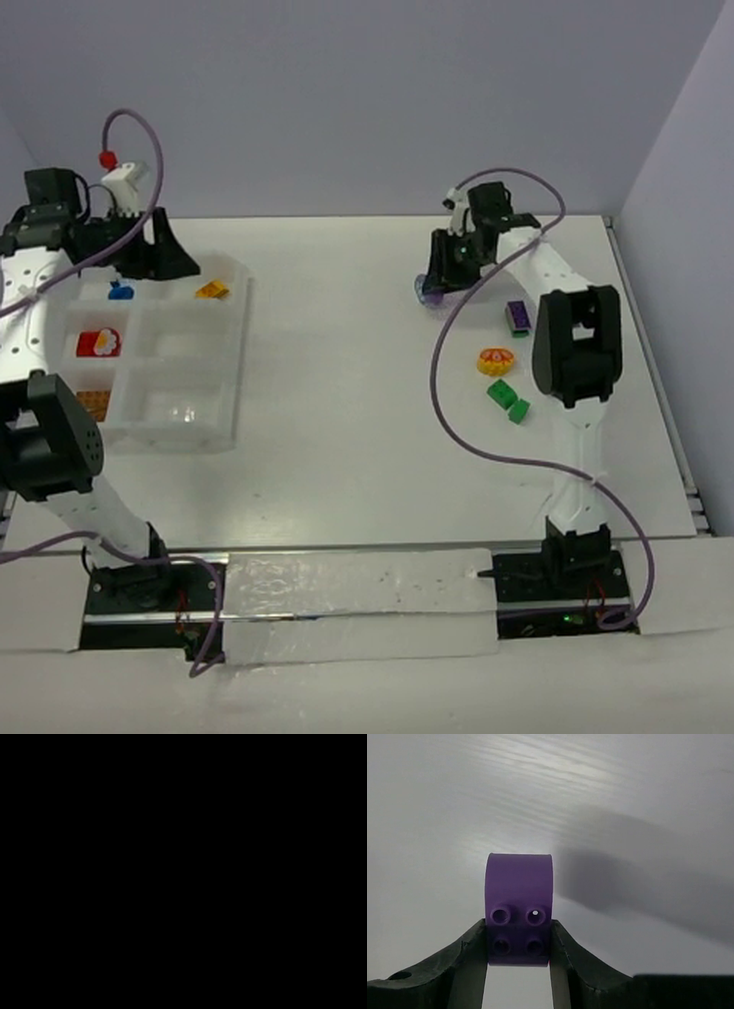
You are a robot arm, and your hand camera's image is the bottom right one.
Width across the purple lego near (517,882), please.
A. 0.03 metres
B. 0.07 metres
A
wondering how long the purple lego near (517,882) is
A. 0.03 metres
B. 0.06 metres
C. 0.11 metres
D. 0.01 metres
B
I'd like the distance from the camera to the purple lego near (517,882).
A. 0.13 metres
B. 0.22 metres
A
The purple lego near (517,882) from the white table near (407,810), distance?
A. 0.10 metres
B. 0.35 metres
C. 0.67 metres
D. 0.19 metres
D
